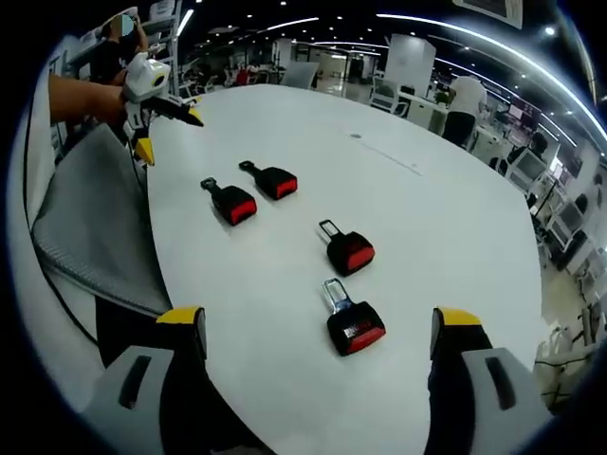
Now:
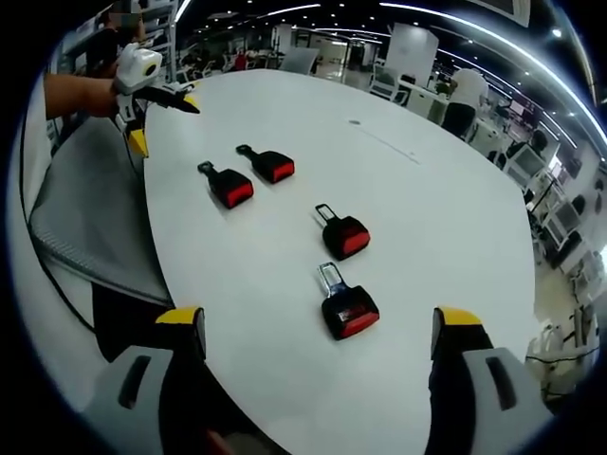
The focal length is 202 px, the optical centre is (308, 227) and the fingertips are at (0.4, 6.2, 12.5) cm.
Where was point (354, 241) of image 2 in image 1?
[358, 256]
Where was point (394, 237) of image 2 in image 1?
[397, 250]
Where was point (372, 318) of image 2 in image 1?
[378, 333]
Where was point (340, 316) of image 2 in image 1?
[345, 332]
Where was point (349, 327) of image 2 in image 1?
[355, 343]
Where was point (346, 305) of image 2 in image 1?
[352, 321]
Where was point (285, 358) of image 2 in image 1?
[290, 374]
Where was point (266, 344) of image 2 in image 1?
[272, 360]
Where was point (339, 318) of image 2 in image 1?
[345, 335]
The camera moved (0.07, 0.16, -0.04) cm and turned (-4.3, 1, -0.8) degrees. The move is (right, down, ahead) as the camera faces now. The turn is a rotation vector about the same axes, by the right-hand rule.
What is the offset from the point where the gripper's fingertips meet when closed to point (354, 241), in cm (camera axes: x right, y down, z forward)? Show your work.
Match in image 1: (358, 256)
Lens distortion: small
With the camera's turn undone = (358, 256) rotated by (4.3, -1, 0.8) degrees = (354, 241)
Shift in x = 354 - 354 = 0 px, too small to triangulate
Estimated depth ≈ 24.8 cm
Right of the camera = (x - centre x) * depth / focal length = (354 - 308) * 24.8 / 202 = 5.6 cm
Down from the camera = (y - centre y) * depth / focal length = (241 - 227) * 24.8 / 202 = 1.7 cm
Offset = (right, down, depth) - fingertips = (5.6, 1.7, 24.8) - (0.4, 6.2, 12.5) = (5.2, -4.5, 12.3) cm
Between the fingers? no
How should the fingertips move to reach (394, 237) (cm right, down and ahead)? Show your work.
Match in image 1: (397, 250)
Lens distortion: small
With the camera's turn undone = (397, 250) rotated by (4.3, -1, 0.8) degrees = (392, 236)
Shift in x = 392 - 394 = -2 px, too small to triangulate
Estimated depth ≈ 29.2 cm
Right of the camera ≈ 13.2 cm
Down from the camera ≈ 1.6 cm
Offset = (right, down, depth) - fingertips = (13.2, 1.6, 29.2) - (0.4, 6.2, 12.5) = (12.8, -4.6, 16.7) cm
Between the fingers? no
